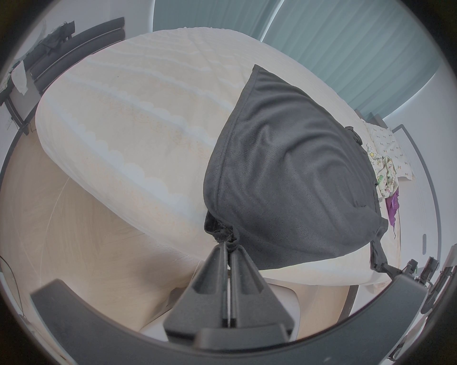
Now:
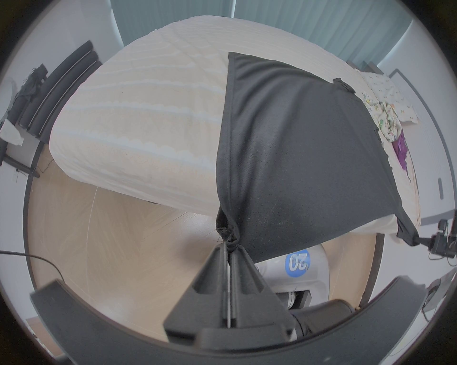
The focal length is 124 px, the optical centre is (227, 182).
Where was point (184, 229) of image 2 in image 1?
[150, 247]
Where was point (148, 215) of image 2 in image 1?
[115, 220]
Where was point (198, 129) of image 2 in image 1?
[185, 152]
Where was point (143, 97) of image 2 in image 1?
[135, 88]
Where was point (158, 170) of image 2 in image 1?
[117, 194]
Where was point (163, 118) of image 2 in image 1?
[146, 122]
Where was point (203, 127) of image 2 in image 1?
[193, 150]
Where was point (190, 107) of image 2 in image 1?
[186, 117]
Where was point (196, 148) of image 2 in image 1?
[174, 180]
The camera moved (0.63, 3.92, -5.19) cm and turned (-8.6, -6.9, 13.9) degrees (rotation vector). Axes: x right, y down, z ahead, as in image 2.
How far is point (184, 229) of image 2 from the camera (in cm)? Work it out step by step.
In image 1: (150, 247)
Lens distortion: too large to triangulate
Depth: about 53.8 cm
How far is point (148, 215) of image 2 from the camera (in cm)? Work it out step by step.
In image 1: (115, 220)
Lens distortion: too large to triangulate
Depth: about 53.2 cm
